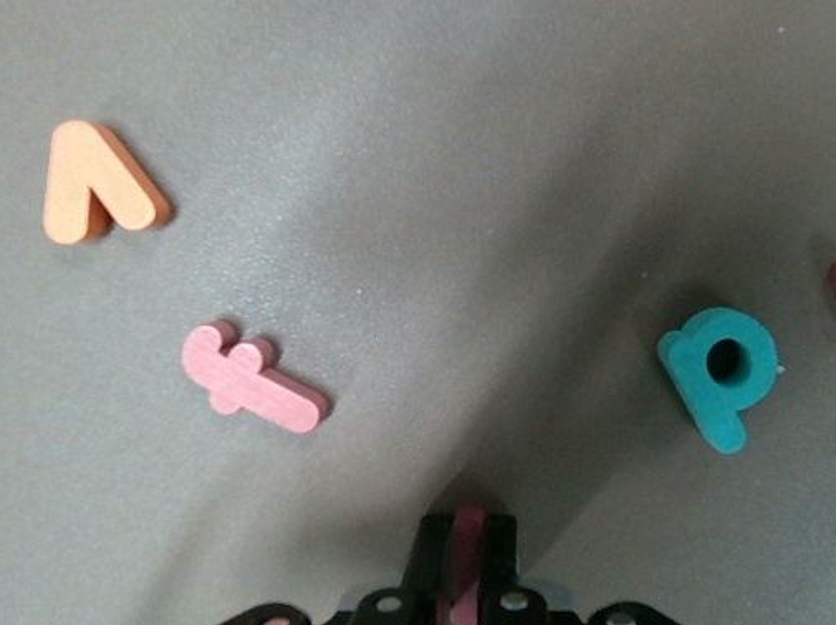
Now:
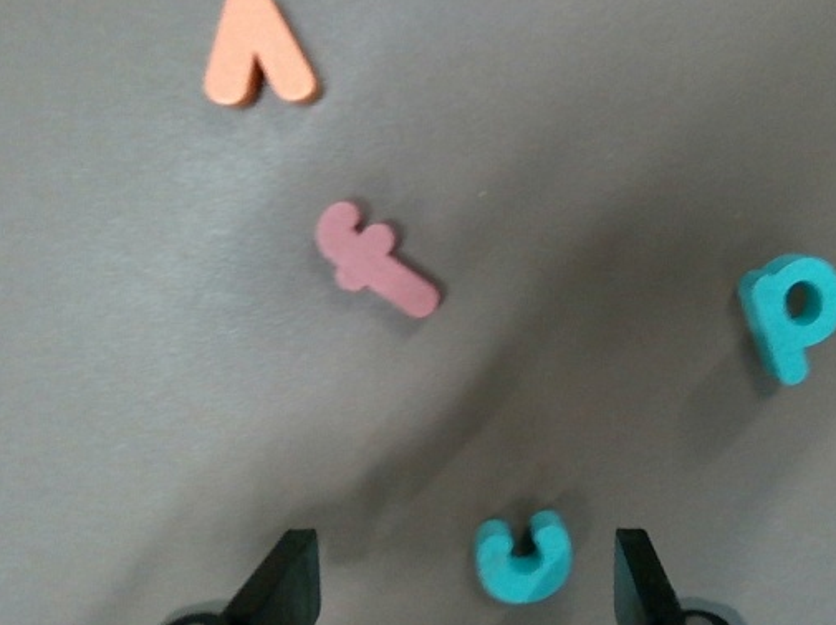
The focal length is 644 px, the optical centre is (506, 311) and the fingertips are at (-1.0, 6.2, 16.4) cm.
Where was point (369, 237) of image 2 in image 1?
[238, 357]
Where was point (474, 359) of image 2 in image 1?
[371, 469]
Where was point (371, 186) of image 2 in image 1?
[240, 300]
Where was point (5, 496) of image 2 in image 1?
out of view
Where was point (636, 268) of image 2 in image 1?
[538, 345]
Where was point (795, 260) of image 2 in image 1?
[712, 318]
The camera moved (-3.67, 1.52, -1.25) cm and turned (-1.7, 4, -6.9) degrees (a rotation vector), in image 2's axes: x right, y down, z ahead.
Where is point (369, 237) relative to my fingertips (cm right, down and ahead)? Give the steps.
Match in image 1: (238, 357)
Lens distortion: small
With the camera's turn undone = (238, 357) rotated by (1.7, -4, 6.9) degrees = (181, 303)
Disparity in x = 181 - 369 = -188 px
Pixels from centre = 181 - 506 = -325 px
Depth = (focal length × move right - pixels from centre × move ahead) / disparity = (644 × (-3.67) - (-325) × (-1.25)) / (-188) = (-2363.48 - 406.25) / (-188) = -2769.73 / (-188) = 14.7 cm
Right of the camera = (x - centre x) × depth / focal length = (369 - 506) × 14.7 / 644 = -3.1 cm
Down from the camera = (y - centre y) × depth / focal length = (237 - 311) × 14.7 / 644 = -1.7 cm
Offset = (right, down, depth) - fingertips = (-3.1, -1.7, 14.7) - (-1.0, 6.2, 16.4) = (-2.1, -7.9, -1.7) cm
Is that point where the fingertips would close? no
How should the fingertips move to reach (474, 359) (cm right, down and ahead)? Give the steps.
Match in image 1: (371, 469)
Lens distortion: small
With the camera's turn undone = (371, 469) rotated by (1.7, -4, 6.9) degrees = (307, 431)
Disparity in x = 307 - 474 = -167 px
Pixels from centre = 307 - 506 = -199 px
Depth = (focal length × move right - pixels from centre × move ahead) / disparity = (644 × (-3.67) - (-199) × (-1.25)) / (-167) = (-2363.48 - 248.75) / (-167) = -2612.23 / (-167) = 15.6 cm
Right of the camera = (x - centre x) × depth / focal length = (474 - 506) × 15.6 / 644 = -0.8 cm
Down from the camera = (y - centre y) × depth / focal length = (359 - 311) × 15.6 / 644 = 1.2 cm
Offset = (right, down, depth) - fingertips = (-0.8, 1.2, 15.6) - (-1.0, 6.2, 16.4) = (0.2, -5.0, -0.8) cm
Is that point where the fingertips would close? no
